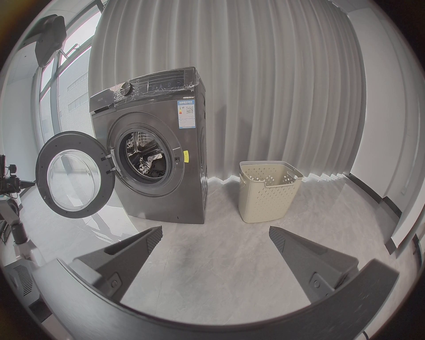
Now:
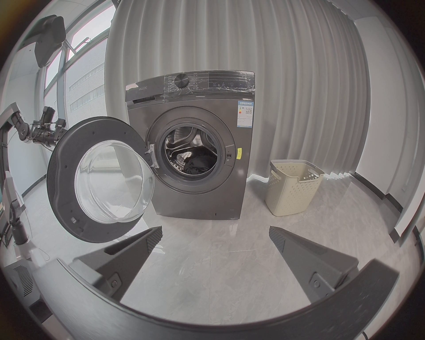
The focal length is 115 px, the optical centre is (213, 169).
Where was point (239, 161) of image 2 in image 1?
[187, 165]
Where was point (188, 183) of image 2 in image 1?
[147, 185]
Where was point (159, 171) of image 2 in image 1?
[122, 174]
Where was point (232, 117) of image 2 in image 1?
[173, 119]
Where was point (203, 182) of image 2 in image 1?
[158, 186]
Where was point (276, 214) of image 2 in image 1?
[247, 221]
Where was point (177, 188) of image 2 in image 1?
[138, 191]
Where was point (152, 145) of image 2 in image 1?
[112, 150]
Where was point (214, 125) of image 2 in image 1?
[158, 128]
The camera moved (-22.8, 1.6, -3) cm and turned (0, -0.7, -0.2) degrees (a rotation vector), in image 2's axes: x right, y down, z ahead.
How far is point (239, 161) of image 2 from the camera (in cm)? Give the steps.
Match in image 1: (187, 165)
Lens distortion: small
Corrected for the turn = (187, 165) rotated by (0, 0.7, 0.2) degrees = (188, 165)
Parallax in x = 188 - 239 = -51 px
Pixels from centre = 188 - 213 = -25 px
Depth = (focal length · move right - pixels from centre · move ahead) / parallax = (115 · (-22.8) - (-25) · (-3)) / (-51) = (-2622 - 75) / (-51) = -2697 / (-51) = 52.9 cm
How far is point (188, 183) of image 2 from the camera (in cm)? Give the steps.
Match in image 1: (147, 185)
Lens distortion: too large to triangulate
Depth ≈ 61.2 cm
